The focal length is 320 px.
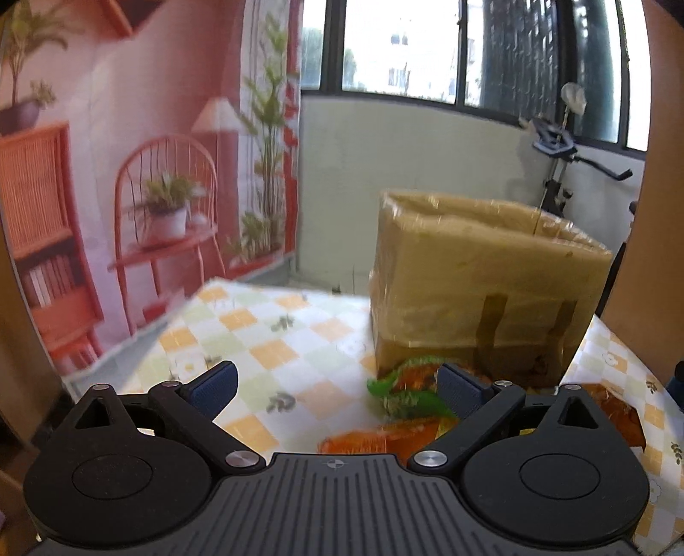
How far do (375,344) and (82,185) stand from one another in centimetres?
82.1

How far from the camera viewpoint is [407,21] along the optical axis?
1.318 metres

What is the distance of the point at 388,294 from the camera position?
348 millimetres

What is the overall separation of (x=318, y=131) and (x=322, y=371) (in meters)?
1.443

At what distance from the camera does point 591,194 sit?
1.199 meters

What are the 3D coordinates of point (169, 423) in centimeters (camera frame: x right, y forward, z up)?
(-4.6, 7.3, -3.6)

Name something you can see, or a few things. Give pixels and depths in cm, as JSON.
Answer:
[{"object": "green bag", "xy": [406, 395], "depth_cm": 28.6}, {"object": "checkered table", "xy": [273, 334], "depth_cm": 49.4}, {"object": "taped cardboard box", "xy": [483, 291], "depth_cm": 32.1}]

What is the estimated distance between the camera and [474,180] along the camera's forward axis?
159.2cm

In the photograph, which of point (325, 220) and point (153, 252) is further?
point (325, 220)

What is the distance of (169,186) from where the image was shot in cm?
87.7

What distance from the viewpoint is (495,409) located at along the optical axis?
0.257 feet

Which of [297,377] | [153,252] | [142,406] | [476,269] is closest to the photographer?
[142,406]

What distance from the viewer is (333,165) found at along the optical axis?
160.4 centimetres

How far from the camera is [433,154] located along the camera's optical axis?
1.548m

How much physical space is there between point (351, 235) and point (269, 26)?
3.891 ft

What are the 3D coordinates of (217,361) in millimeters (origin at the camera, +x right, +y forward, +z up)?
(-170, 423, -101)

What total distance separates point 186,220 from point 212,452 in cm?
107.1

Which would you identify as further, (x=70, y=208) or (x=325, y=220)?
(x=325, y=220)
